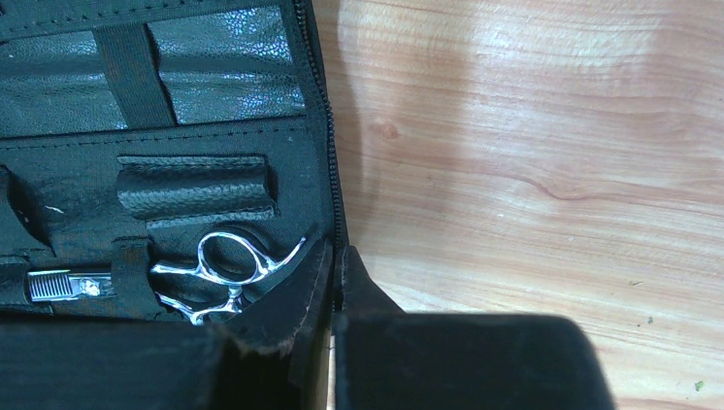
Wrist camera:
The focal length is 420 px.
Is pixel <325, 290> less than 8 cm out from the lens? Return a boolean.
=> False
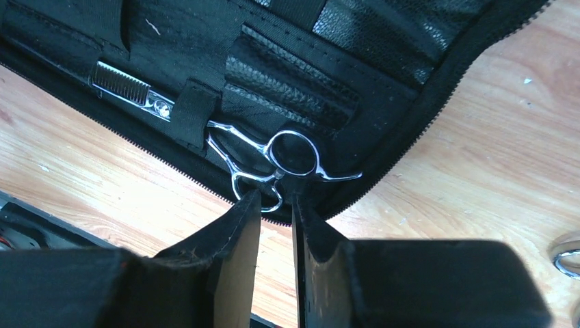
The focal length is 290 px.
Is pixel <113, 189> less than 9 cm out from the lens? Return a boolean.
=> False
